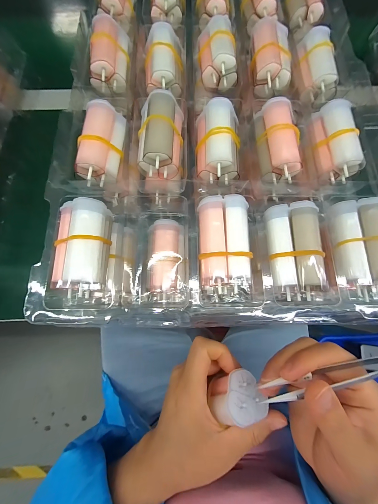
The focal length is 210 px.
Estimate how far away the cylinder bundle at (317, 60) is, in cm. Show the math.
Opposite edges: (314, 26), (318, 105)
Physical size ≈ 7.9 cm
Size in the image = sqrt((318 - 314)^2 + (105 - 26)^2) = 79 px
Depth = focal length * physical size / size in the image = 210 * 7.9 / 79 = 21.0 cm
